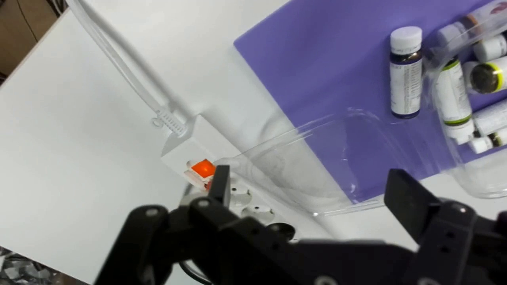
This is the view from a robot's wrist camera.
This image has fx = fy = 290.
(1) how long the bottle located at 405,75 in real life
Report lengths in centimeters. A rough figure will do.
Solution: 9 centimeters
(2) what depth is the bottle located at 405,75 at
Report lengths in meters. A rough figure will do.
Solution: 0.25 meters
